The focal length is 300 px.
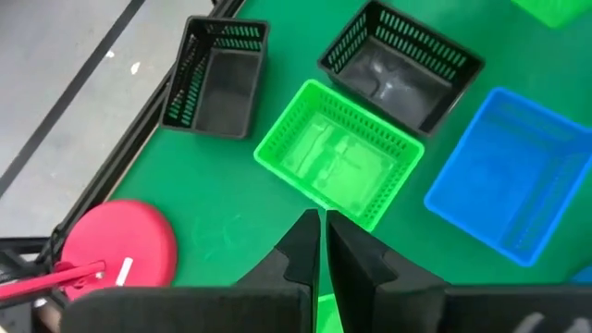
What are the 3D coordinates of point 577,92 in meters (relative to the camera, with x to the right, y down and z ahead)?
(0.333, -0.092, 0.354)

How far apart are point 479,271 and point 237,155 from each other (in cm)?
32.2

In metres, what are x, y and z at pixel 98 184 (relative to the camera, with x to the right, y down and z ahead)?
(-0.265, 0.021, 0.393)

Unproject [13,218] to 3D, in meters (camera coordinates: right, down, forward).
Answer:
(-1.286, 0.225, 1.337)

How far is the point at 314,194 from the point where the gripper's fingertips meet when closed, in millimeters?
219

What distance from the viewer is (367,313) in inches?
2.48

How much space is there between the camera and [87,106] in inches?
55.10

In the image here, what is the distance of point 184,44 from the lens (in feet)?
1.247

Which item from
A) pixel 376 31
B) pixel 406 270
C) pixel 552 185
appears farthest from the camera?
pixel 376 31

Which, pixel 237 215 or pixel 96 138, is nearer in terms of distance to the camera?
pixel 237 215

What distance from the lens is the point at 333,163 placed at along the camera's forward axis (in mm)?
373

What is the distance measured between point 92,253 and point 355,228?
15.34 inches

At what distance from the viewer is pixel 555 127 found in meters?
0.305

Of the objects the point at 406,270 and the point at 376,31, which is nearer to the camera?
the point at 406,270

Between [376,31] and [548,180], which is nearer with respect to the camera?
[548,180]

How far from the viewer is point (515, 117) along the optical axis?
32.5 cm

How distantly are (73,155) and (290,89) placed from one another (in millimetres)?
1397

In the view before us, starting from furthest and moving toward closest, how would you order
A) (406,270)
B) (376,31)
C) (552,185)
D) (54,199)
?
(54,199) → (376,31) → (552,185) → (406,270)

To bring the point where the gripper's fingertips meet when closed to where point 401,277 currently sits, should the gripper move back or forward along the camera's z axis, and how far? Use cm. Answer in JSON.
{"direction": "back", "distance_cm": 5.1}

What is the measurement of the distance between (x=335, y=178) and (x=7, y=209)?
1.691m

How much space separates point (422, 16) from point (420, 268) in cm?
42.9

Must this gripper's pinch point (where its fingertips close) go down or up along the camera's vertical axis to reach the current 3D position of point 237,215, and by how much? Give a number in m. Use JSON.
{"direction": "down", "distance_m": 0.041}

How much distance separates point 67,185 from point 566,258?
1.672 metres

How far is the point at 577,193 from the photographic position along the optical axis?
33.3cm

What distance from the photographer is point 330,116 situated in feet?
1.236

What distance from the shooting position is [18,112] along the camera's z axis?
1.445 metres

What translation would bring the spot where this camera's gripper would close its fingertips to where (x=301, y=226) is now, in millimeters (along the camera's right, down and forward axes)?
(-9, -3, -23)
